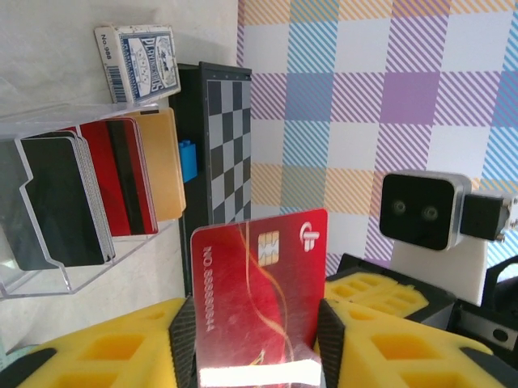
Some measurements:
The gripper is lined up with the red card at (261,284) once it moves 0.1 centimetres to the right and 0.5 centimetres up.
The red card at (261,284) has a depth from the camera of 9.8 centimetres.
